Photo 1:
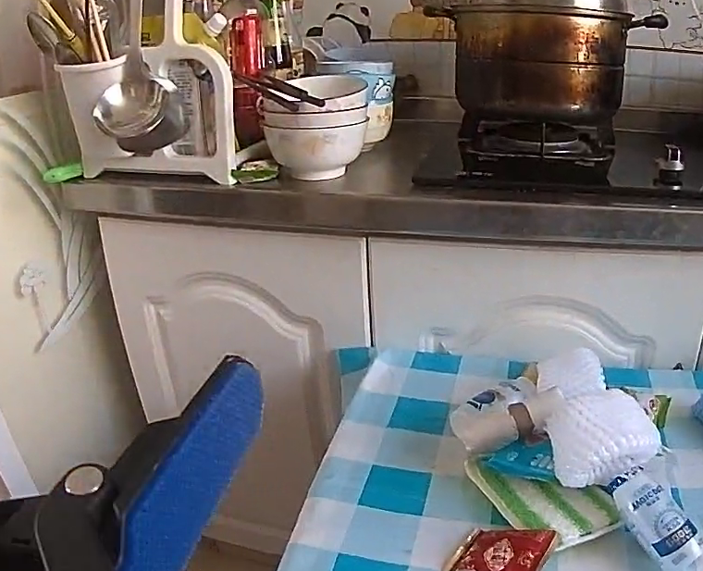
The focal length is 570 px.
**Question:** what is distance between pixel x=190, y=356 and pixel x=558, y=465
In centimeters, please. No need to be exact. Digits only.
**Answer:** 56

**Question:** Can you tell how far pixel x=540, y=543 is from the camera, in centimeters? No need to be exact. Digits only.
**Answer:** 37

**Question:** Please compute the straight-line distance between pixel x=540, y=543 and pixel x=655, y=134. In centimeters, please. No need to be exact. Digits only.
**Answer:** 81

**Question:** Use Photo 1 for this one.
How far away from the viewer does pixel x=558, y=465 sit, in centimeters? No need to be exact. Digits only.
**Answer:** 40

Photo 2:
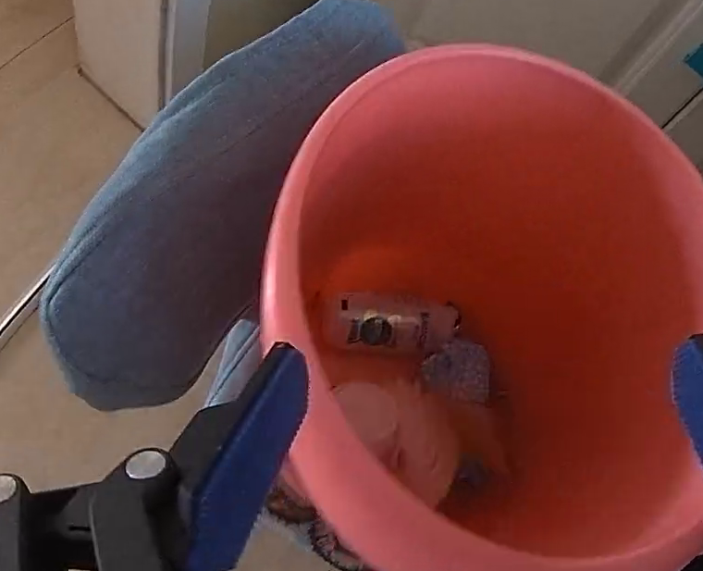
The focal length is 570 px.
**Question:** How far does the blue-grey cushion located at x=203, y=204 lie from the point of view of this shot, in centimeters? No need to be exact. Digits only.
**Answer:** 22

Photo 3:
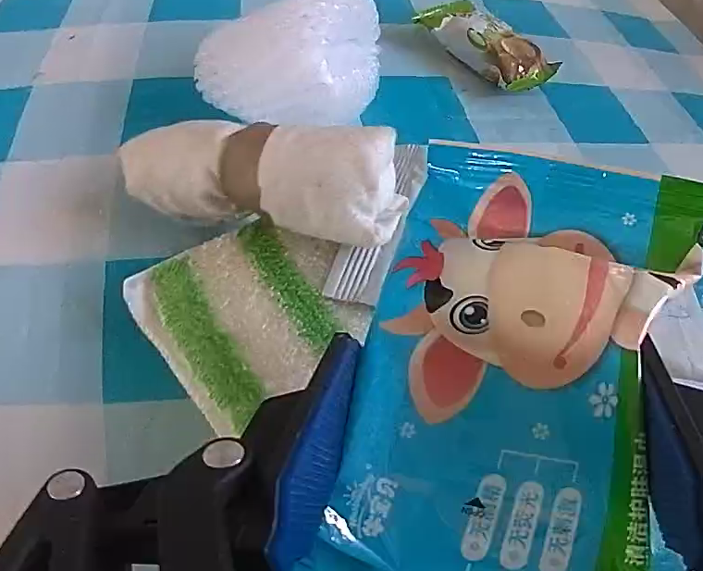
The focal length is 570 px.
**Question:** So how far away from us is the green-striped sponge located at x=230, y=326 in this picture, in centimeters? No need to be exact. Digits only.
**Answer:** 17

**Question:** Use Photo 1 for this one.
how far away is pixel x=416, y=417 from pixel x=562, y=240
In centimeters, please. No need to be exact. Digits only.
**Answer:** 24

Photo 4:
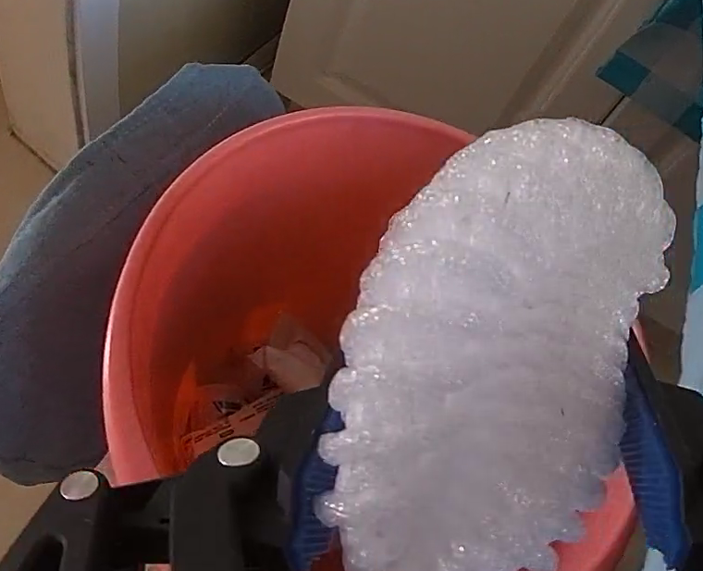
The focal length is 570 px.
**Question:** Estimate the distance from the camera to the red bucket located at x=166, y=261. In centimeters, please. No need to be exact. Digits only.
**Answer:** 21

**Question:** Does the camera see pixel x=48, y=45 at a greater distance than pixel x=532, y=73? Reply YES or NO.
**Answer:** NO

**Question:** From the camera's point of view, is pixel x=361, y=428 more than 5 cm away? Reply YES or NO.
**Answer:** YES

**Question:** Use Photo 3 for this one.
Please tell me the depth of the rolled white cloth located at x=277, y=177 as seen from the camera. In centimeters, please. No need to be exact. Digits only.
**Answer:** 17

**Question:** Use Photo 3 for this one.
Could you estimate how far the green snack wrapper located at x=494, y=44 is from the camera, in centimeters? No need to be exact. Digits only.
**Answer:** 28

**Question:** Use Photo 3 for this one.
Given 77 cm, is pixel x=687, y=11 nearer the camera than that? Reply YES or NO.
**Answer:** YES

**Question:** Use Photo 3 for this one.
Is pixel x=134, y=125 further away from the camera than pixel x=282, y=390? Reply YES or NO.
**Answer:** YES

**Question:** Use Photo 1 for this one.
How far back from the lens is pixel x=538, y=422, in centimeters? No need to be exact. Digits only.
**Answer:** 46

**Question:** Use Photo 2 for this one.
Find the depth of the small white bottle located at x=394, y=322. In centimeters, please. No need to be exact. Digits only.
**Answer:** 39

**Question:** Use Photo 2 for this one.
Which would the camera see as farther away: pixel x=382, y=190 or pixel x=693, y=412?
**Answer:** pixel x=382, y=190

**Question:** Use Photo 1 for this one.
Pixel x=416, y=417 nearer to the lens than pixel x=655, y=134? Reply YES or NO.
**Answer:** YES

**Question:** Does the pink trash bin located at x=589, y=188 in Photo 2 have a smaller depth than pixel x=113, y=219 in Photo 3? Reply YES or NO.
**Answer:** NO

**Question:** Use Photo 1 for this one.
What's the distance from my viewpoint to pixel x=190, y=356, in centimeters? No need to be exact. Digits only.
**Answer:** 81

